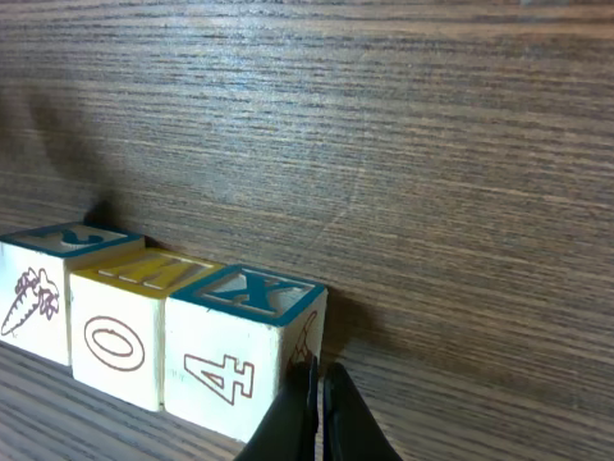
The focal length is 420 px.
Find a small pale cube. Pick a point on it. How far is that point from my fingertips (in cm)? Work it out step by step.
Where the fingertips would meet: pixel (318, 381), depth ≈ 9.5 cm
Small pale cube: pixel (123, 287), depth ≈ 9.6 cm
Ahead = object depth - fingertip depth = 9.6 - 9.5 = 0.1 cm
Right of the fingertips ≈ -4.6 cm
Down from the fingertips ≈ -2.1 cm
Distance = √(ahead² + right² + down²) = √(0.1² + (-4.6)² + (-2.1)²) = 5.1 cm
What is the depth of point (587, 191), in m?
0.09
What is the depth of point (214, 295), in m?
0.10
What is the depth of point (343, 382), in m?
0.08
